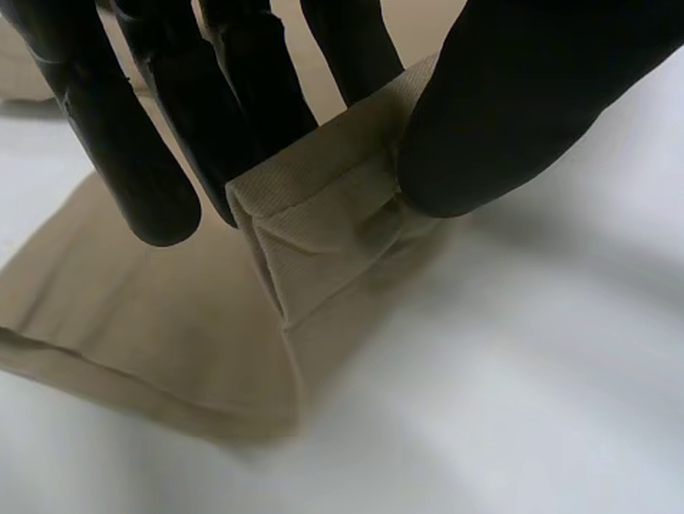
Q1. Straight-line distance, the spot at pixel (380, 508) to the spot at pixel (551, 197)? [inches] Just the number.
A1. 7.0

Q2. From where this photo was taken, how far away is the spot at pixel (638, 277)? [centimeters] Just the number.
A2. 27.4

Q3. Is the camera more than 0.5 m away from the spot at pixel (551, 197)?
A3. Nope

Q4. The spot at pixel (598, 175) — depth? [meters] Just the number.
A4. 0.307

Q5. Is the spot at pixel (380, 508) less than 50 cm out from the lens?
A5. Yep

